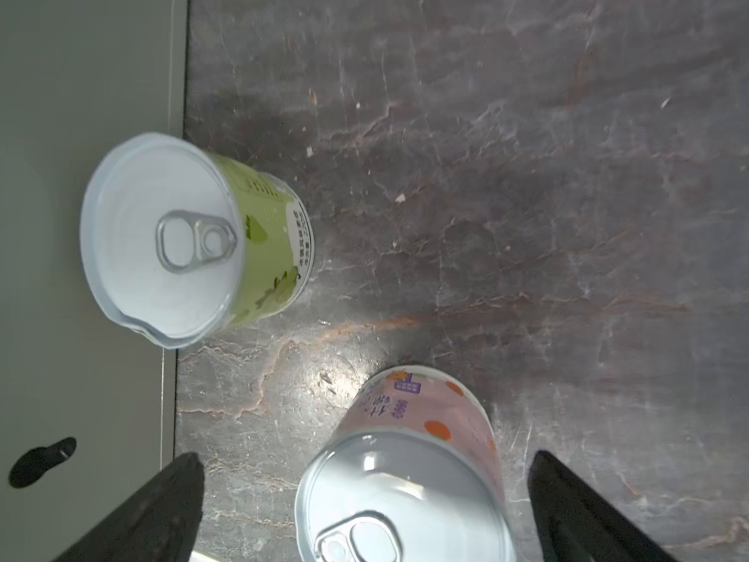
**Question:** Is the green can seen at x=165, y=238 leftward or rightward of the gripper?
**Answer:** That's left.

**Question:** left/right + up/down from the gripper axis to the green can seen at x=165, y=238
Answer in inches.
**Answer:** It's 2.9 in to the left and 1.8 in up.

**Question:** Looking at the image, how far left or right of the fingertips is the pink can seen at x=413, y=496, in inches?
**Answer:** About 0.6 in to the right.

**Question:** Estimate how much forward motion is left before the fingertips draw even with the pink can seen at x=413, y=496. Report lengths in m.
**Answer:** Looks like 0.007 m.

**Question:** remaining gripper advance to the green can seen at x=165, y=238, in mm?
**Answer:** I'd say 59 mm.

